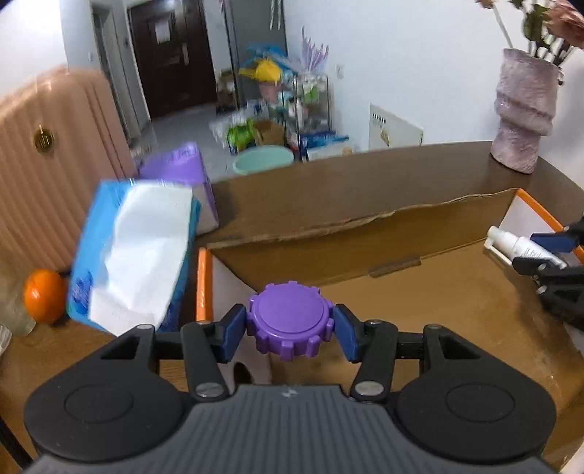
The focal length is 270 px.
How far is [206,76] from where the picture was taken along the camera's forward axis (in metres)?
3.620

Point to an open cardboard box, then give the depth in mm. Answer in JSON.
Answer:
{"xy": [420, 288], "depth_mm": 228}

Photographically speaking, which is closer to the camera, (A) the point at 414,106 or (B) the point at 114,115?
(B) the point at 114,115

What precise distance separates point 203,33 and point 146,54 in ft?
3.131

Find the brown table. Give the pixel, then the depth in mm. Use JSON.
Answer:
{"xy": [365, 175], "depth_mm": 387}

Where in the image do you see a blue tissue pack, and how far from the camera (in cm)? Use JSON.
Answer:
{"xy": [131, 255], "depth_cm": 18.5}

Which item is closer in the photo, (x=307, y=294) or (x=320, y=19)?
(x=307, y=294)

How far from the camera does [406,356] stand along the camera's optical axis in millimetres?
92

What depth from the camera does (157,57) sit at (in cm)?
312.9

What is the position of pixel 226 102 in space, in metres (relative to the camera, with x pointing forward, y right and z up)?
(3.418, -0.898, 1.989)

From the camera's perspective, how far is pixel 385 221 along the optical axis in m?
0.214

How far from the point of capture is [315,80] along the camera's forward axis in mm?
1610

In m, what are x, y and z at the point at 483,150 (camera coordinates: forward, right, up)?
(0.456, 0.417, 0.202)

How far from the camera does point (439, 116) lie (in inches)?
33.00

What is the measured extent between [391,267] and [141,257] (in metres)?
0.218

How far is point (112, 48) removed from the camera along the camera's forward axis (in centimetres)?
229.7

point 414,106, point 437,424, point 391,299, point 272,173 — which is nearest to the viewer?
point 437,424

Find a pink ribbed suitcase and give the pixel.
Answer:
(55, 164)

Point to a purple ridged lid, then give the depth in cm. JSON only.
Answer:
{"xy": [290, 322], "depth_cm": 13.3}

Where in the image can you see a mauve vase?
(524,113)

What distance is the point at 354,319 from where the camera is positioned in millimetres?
118

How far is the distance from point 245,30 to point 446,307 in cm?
284.2

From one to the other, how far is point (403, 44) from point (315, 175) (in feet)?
3.196
